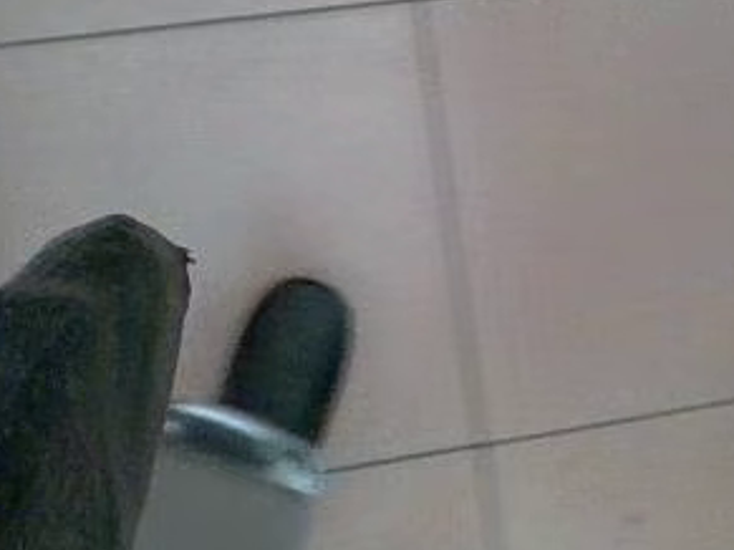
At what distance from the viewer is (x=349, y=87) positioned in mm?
649

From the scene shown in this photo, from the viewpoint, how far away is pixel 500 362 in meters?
0.669

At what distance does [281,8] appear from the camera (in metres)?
0.644

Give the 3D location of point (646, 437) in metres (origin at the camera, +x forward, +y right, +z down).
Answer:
(0.675, 0.187, 0.108)

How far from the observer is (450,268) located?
2.171 feet

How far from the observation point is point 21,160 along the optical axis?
2.092ft

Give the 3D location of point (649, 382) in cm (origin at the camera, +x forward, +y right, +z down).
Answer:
(67.5, 18.9, 7.1)

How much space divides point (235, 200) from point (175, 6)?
0.426 feet

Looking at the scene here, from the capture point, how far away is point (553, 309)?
0.669 metres

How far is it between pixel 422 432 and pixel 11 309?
23.84 inches

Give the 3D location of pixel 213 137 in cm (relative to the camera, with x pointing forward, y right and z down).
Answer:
(64.5, -9.9, -8.9)

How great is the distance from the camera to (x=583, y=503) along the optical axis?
0.676m

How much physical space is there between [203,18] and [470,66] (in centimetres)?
17.5

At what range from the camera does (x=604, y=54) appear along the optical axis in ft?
2.171

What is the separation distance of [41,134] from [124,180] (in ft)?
0.193

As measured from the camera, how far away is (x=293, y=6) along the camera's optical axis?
64.4cm

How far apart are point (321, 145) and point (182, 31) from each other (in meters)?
0.114
